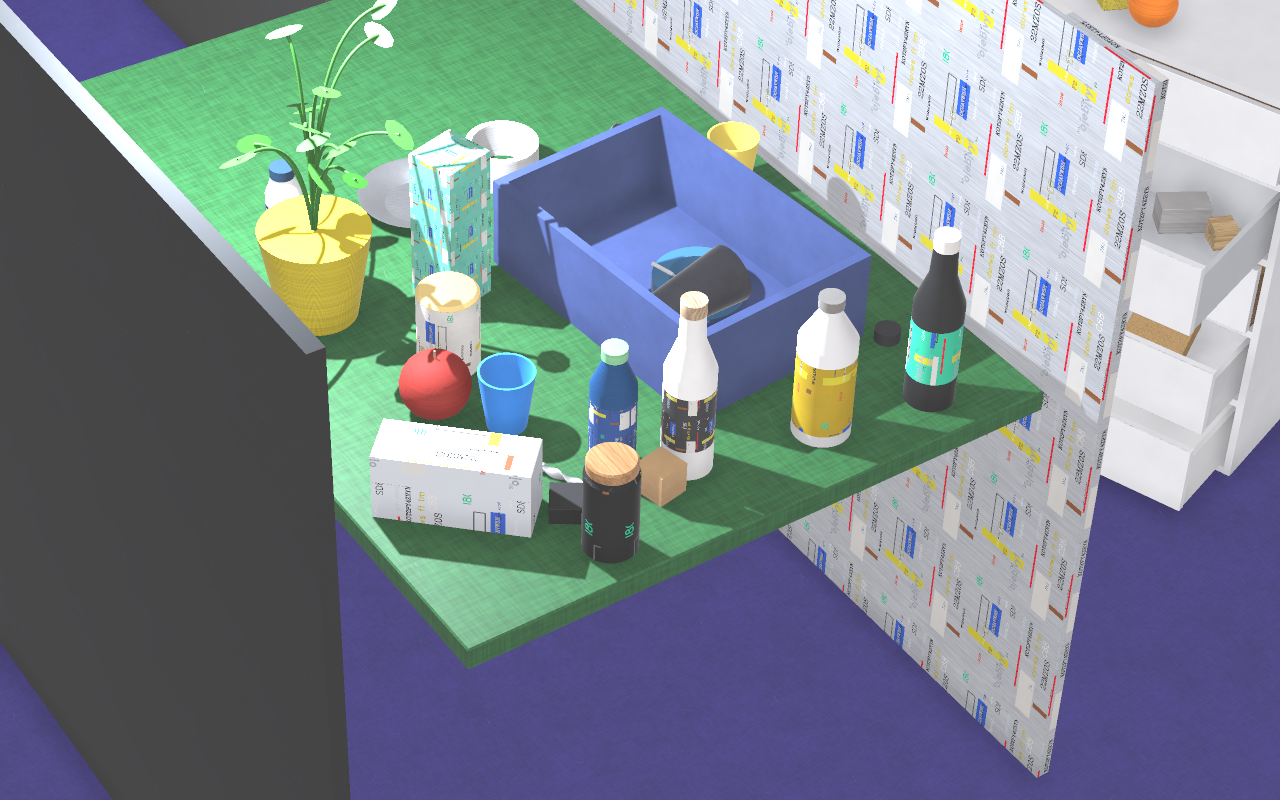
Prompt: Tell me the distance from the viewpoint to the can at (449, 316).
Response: 10.6 ft

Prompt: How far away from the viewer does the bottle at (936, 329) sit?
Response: 10.5 ft

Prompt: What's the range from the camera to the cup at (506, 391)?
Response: 10.4 ft

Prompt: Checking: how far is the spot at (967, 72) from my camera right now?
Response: 11.1 ft

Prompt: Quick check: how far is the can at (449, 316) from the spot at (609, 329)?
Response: 0.7 ft

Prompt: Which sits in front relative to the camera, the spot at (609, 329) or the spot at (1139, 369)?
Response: the spot at (609, 329)

